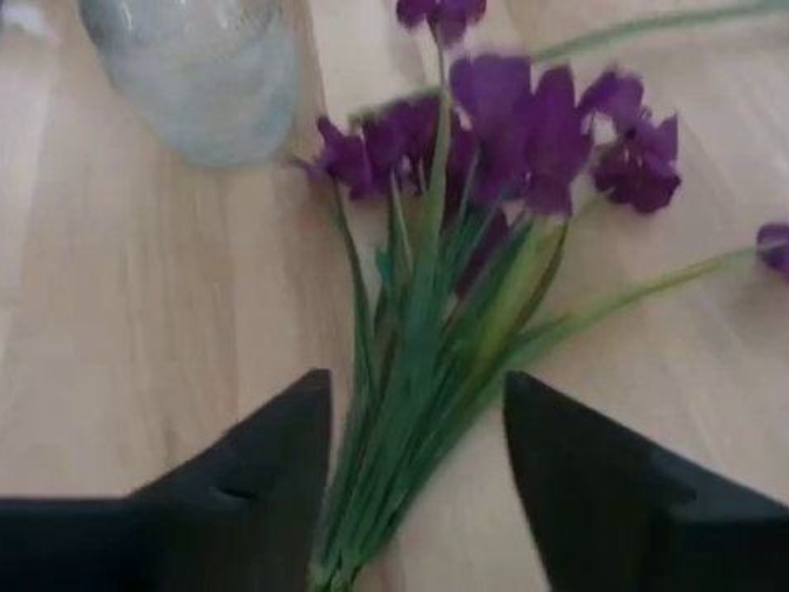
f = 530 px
[request] How far does the hand need to go straight ahead to be even with the stems at pixel (410, 370) (mm)? Format: JSON
[reply] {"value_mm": 47}
